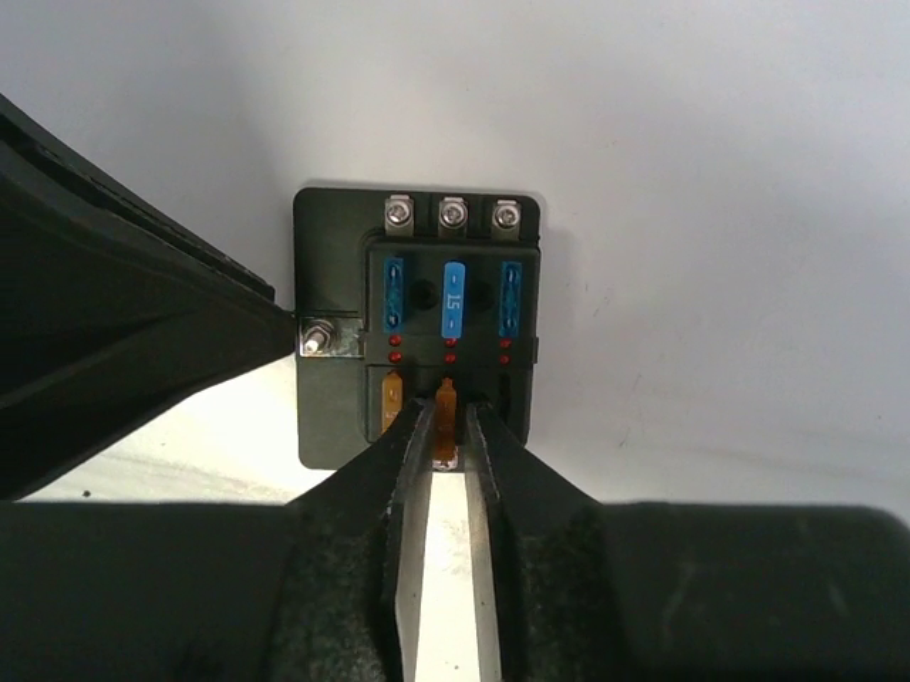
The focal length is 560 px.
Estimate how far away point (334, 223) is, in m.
0.16
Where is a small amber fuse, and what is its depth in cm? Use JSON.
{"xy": [447, 398], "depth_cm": 15.0}
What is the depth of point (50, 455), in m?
0.11
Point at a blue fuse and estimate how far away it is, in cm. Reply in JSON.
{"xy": [452, 276], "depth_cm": 14.2}
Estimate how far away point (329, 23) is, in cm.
15.1
